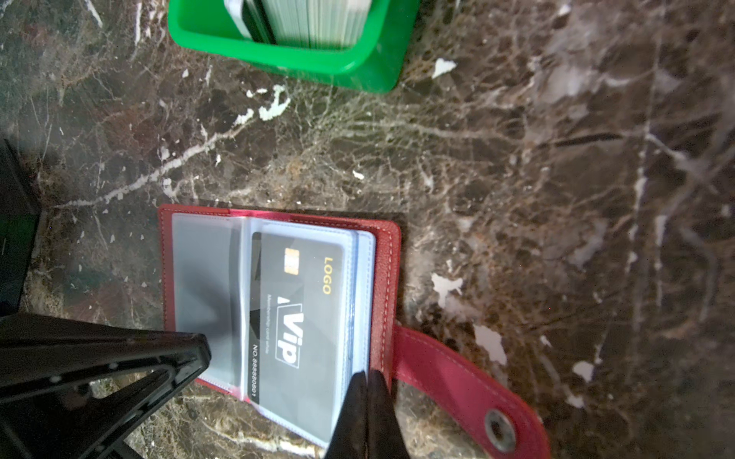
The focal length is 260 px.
where's the dark VIP credit card relative to the fingertips? xyz in centimeters, axes x right, y down, z forward

(-3.0, -3.7, 2.4)

